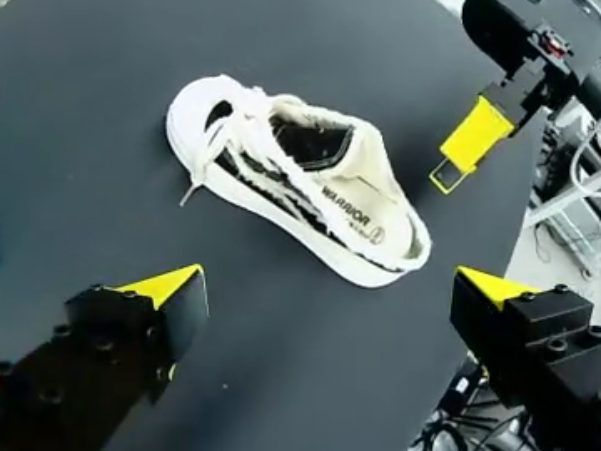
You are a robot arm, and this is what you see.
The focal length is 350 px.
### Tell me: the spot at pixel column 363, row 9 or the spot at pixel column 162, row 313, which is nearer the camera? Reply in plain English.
The nearer to the camera, of the spot at pixel column 363, row 9 and the spot at pixel column 162, row 313, is the spot at pixel column 162, row 313.

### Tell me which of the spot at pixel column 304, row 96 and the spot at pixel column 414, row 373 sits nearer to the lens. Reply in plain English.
Of the spot at pixel column 414, row 373 and the spot at pixel column 304, row 96, the one nearer the lens is the spot at pixel column 414, row 373.

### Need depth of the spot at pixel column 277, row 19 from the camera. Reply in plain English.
In camera coordinates, the spot at pixel column 277, row 19 has a depth of 40.7 cm.

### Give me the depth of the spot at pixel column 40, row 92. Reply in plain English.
The estimated depth of the spot at pixel column 40, row 92 from the camera is 27.5 cm.

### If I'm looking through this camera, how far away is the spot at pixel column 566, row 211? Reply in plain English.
Measured from the camera, the spot at pixel column 566, row 211 is 139.6 cm away.

